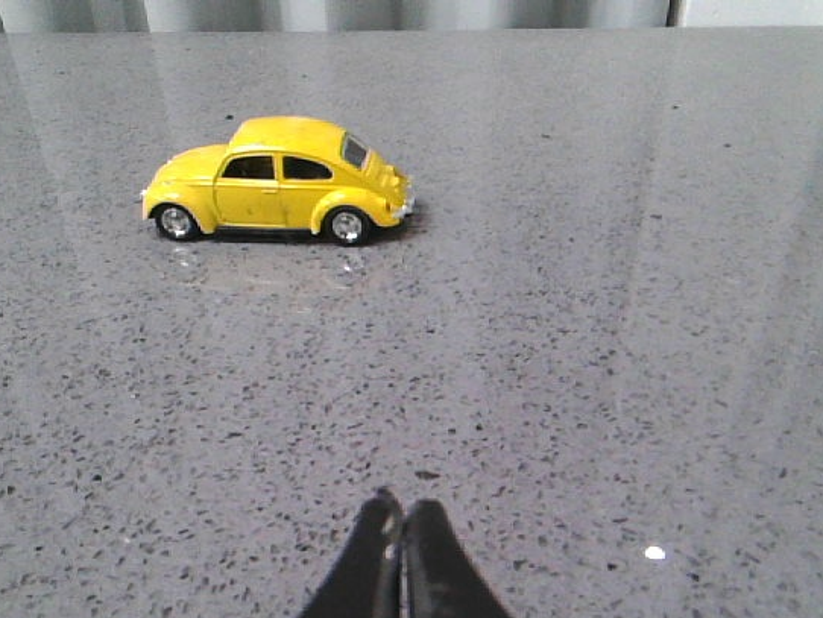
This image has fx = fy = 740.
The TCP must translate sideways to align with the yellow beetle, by 40 millimeters to the left.
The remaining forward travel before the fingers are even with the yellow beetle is 197 millimeters.
